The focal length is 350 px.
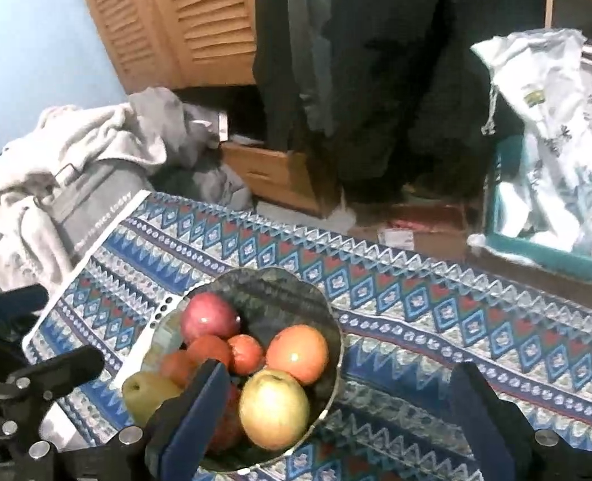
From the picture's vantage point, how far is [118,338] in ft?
1.52

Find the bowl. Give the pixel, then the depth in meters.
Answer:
(320, 301), 0.365 meters

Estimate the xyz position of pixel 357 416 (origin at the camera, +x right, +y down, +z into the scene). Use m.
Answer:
(0.056, 0.167, 0.296)

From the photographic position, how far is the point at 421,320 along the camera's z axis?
0.34m

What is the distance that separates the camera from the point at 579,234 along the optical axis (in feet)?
1.36

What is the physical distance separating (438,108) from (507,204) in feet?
0.68

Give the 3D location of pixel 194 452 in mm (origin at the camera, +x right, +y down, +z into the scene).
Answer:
(-31, 59, 82)

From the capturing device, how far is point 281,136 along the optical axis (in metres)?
0.70

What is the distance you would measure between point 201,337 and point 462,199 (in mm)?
667

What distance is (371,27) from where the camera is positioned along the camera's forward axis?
42.2cm

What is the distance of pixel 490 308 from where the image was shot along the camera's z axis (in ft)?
1.10

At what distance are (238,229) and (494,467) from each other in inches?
19.05

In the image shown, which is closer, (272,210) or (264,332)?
(264,332)

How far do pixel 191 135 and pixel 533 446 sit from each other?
3.109 feet

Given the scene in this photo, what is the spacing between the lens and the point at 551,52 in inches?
14.49

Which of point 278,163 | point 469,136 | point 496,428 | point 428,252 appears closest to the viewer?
point 496,428

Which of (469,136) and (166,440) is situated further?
(469,136)

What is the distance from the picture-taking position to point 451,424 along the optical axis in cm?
27.6
